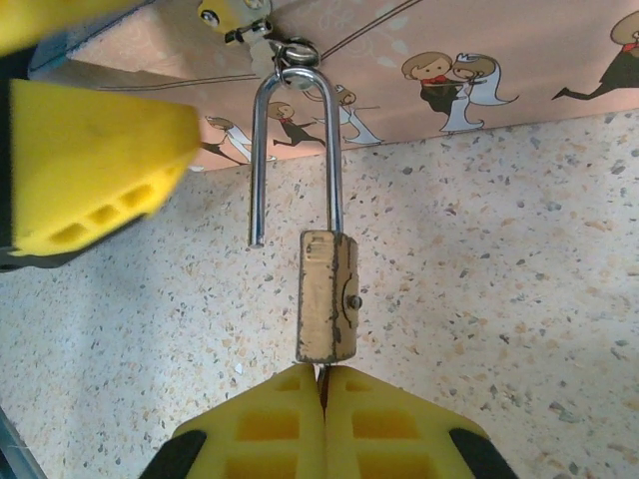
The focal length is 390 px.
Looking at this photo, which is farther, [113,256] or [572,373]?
[113,256]

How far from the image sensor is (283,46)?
10.3 cm

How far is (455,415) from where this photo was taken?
6.8 centimetres

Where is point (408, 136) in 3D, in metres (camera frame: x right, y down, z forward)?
(0.032, -0.039, 0.143)

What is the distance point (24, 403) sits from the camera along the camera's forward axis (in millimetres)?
241

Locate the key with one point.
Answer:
(321, 370)

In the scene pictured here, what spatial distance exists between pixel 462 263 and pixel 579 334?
36mm

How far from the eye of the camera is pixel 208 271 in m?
0.186

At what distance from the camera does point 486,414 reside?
0.104 m

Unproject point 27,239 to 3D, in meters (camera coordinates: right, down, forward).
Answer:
(-0.080, -0.001, 0.105)

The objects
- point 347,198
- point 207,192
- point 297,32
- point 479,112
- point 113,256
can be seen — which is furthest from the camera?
point 113,256

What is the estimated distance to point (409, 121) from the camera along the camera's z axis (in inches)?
5.26

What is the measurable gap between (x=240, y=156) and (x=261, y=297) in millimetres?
71

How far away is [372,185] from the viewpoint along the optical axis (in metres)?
0.150

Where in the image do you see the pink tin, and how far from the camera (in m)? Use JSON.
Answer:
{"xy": [479, 90], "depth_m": 0.112}

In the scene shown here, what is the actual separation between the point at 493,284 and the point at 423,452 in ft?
0.227

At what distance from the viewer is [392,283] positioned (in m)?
0.132

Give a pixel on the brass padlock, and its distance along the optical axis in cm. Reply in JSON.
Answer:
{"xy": [324, 296], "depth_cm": 7.6}

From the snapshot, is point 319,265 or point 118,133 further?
point 118,133

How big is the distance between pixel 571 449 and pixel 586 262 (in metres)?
0.047
